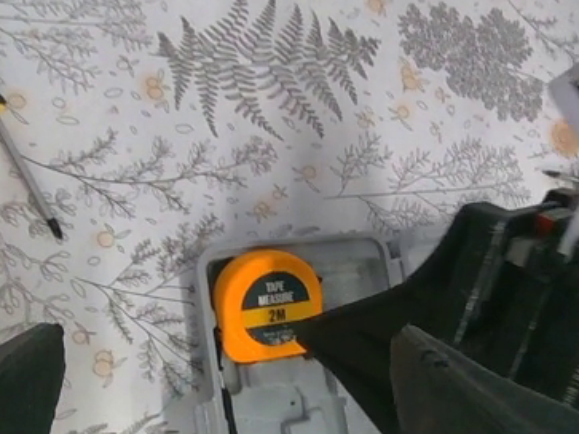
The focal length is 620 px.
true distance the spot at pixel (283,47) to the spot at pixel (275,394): 8.6 inches.
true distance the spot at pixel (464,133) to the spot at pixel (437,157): 1.3 inches.
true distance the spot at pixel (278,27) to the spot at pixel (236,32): 1.2 inches.
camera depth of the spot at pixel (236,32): 15.6 inches.
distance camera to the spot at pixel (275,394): 13.5 inches.
